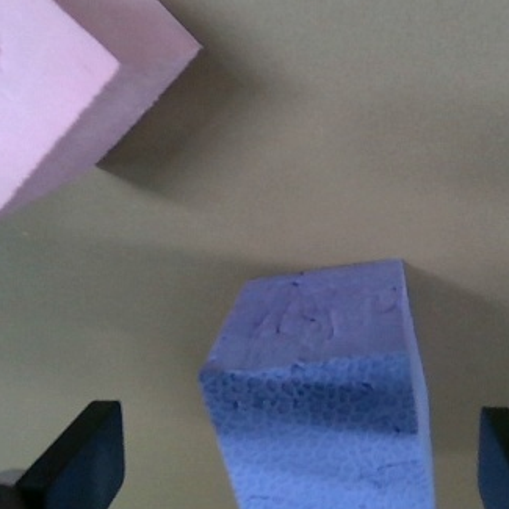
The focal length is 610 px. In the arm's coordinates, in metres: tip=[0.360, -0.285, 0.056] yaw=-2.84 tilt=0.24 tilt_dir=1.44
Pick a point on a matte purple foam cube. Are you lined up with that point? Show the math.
Matte purple foam cube: pixel (323, 398)
Going straight down, the gripper lands at: (305, 424)
Gap right in the picture ≈ 0.006 m
Gap up in the picture ≈ 0.009 m
Picture right, in the arm's axes = (cos(yaw), sin(yaw)) = (cos(-2.84), sin(-2.84)) = (-0.955, -0.297)
Picture up, in the arm's axes = (-sin(yaw), cos(yaw)) = (0.297, -0.955)
Move = gap right × picture right + gap up × picture up = 0.006 × (-0.955, -0.297) + 0.009 × (0.297, -0.955) = (-0.003, -0.010) m
New position = tip + move = (0.360, -0.285) + (-0.003, -0.010) = (0.357, -0.295) m
Distance to move = √((-0.003)² + (-0.010)²) = 0.010 m
Lined up (within 0.02 m)? 0.010 < 0.02, so yes
